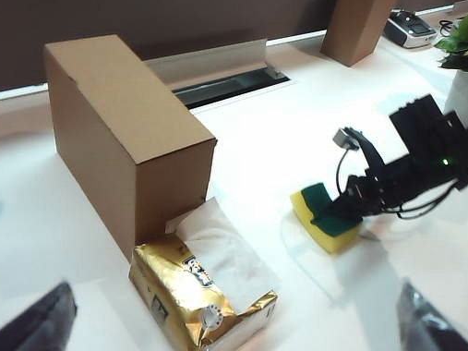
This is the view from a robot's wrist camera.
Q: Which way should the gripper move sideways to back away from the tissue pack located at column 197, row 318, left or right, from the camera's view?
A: Right.
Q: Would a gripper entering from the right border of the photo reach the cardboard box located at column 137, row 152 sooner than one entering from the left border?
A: No.
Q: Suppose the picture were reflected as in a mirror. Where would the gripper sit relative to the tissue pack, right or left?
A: Left.
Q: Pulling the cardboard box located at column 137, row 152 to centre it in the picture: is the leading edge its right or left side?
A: Right.
